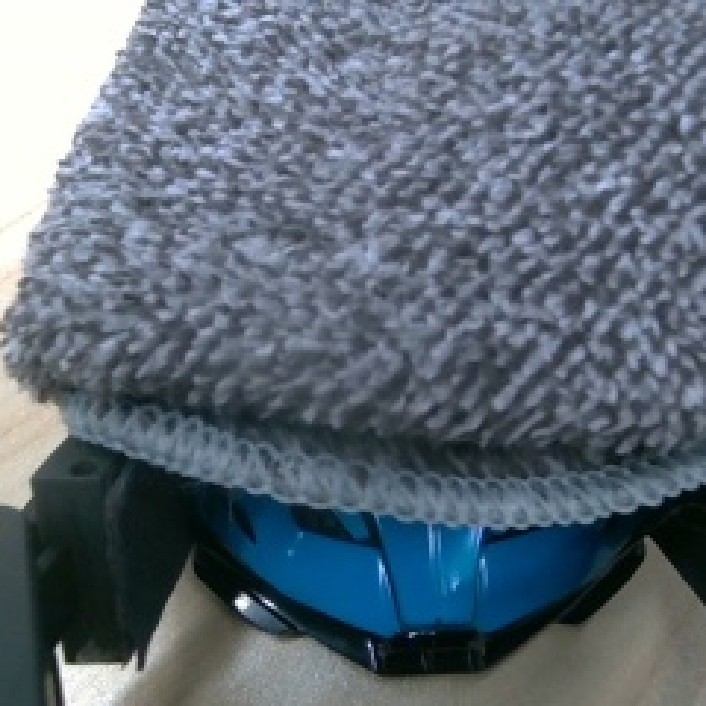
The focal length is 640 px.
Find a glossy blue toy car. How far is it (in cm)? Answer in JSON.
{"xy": [422, 595], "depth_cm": 7.3}
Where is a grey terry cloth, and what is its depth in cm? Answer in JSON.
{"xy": [454, 277], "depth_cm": 6.1}
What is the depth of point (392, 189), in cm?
6.7
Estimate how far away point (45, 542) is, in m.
0.064
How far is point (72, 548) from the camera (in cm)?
6.4
